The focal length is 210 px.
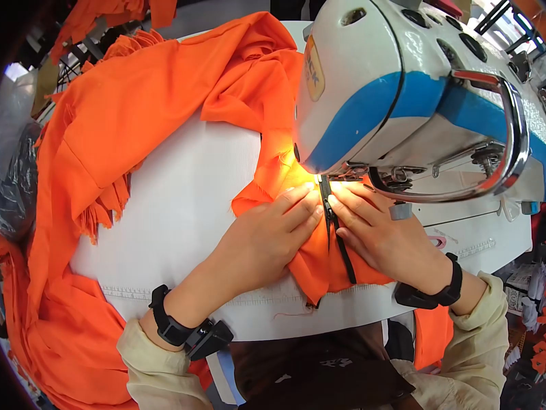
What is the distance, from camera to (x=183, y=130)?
0.274m

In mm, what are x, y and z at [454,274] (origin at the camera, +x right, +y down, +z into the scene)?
(205, 78, 162)

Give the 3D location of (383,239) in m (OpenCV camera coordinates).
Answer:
(0.112, 0.034, 0.189)

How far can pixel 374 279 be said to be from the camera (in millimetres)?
220

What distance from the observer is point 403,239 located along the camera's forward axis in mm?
180

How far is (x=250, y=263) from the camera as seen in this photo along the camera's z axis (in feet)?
0.629

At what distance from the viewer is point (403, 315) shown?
476 mm

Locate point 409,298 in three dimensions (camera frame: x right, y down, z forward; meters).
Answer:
(0.169, 0.117, 0.204)

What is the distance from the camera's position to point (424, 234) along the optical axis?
18.5 centimetres

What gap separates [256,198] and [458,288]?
0.265 meters

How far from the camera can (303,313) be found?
0.241m

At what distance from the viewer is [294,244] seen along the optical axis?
0.653 feet

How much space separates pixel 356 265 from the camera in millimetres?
232
